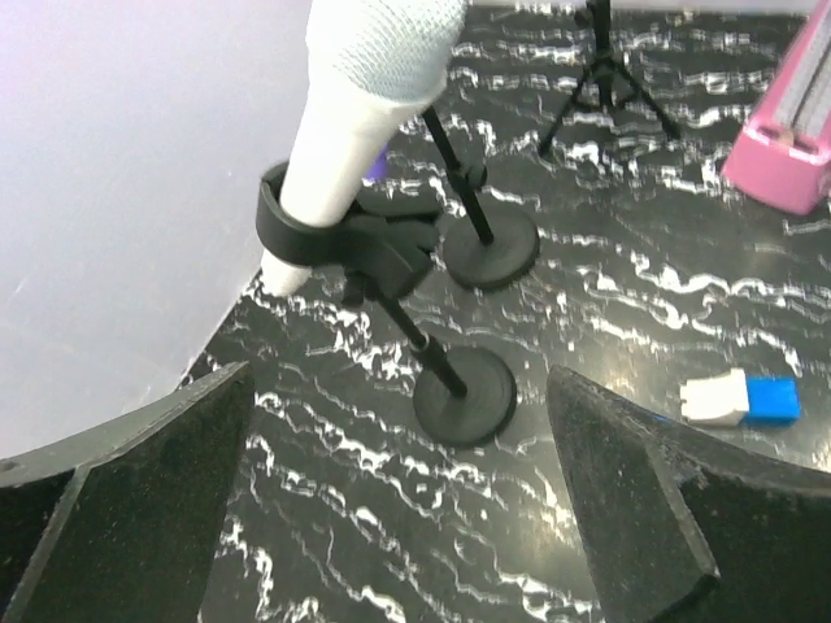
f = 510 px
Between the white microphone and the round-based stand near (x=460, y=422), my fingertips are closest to the white microphone.
